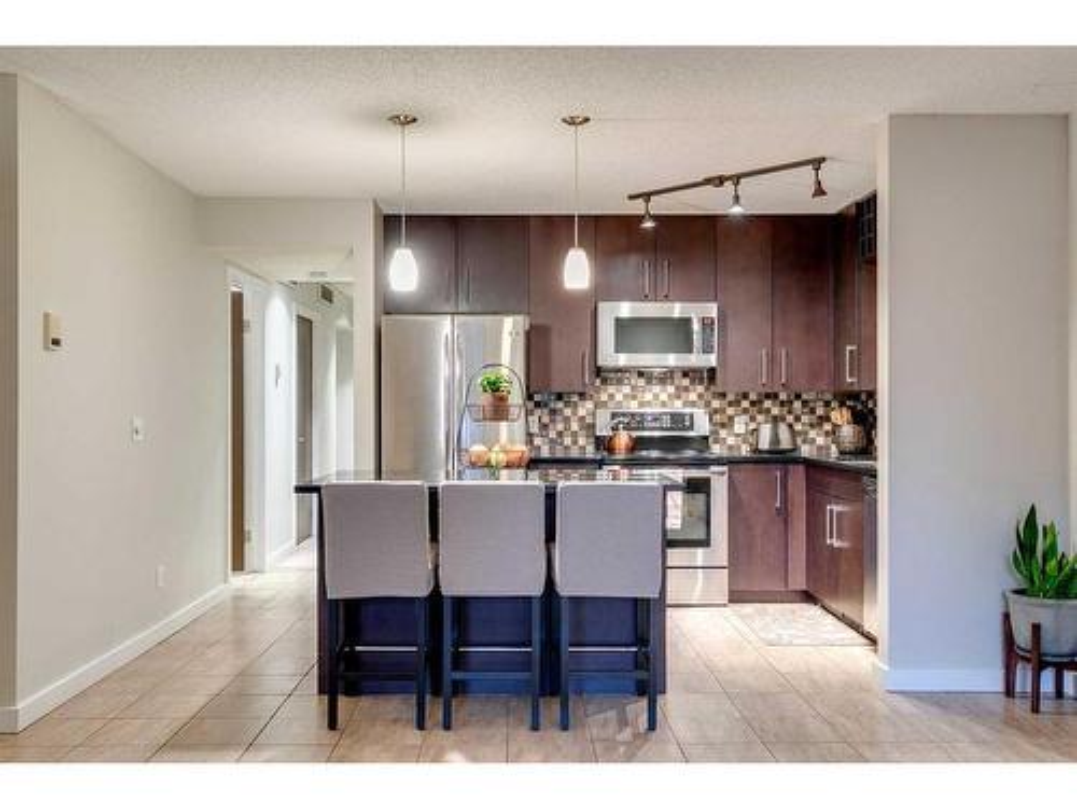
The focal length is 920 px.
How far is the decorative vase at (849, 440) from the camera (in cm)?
566.8
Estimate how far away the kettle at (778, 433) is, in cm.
575.8
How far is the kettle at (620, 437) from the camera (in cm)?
571.1
